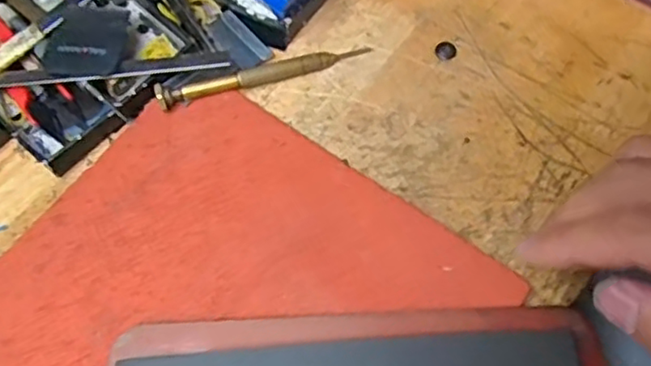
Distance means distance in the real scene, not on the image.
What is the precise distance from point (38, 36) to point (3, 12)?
0.108 ft

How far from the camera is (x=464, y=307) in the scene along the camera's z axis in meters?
0.276

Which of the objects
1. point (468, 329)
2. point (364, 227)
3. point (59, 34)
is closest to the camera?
point (468, 329)

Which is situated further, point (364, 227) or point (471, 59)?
point (471, 59)

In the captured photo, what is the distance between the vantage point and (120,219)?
30.4cm

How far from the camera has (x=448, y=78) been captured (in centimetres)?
32.9

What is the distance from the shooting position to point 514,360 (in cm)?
25.4

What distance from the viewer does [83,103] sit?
327mm

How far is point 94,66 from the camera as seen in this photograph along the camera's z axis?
1.048 feet

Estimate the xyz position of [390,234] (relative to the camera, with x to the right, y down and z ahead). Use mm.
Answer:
(29, 23, 293)

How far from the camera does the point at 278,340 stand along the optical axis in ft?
0.889

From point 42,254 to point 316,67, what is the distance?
6.29 inches

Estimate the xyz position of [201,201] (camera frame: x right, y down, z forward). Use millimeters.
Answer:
(-59, 9, 307)

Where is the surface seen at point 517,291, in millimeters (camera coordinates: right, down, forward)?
(82, 46, 277)

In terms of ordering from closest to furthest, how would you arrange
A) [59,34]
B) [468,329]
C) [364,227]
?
[468,329]
[364,227]
[59,34]

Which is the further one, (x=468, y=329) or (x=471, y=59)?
(x=471, y=59)

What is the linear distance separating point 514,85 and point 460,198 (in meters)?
0.069

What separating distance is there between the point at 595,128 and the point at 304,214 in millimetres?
146

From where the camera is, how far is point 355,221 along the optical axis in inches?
11.69

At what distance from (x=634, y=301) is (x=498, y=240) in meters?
0.074

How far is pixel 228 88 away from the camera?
12.83 inches

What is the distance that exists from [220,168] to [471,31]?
5.85 inches

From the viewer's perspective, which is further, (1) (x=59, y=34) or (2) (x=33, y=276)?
(1) (x=59, y=34)
